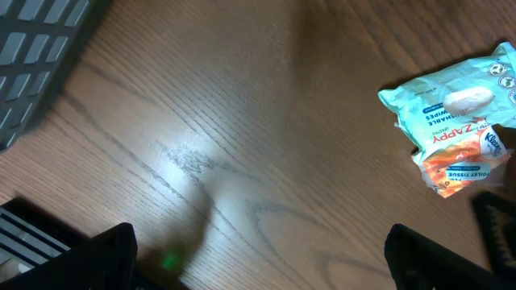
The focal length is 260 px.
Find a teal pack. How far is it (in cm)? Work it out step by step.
Position in the image: (436, 129)
Edges: (445, 69), (471, 135)
Size in the image = √((471 − 445)² + (135 − 69)²) = 71 px
Actual size ≈ 6.8 cm
Distance from the camera = focal length × actual size ÷ size in the image = 260 × 6.8 ÷ 71 = 24.9 cm
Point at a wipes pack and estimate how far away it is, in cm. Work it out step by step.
Position in the image: (448, 105)
Edges: (445, 69), (487, 176)
Size in the image = √((487 − 445)² + (176 − 69)²) = 115 px
Actual size ≈ 11.7 cm
Distance from the camera = focal length × actual size ÷ size in the image = 260 × 11.7 ÷ 115 = 26.5 cm
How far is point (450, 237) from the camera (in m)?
0.318
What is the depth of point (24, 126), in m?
0.271
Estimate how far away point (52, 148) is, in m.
0.301
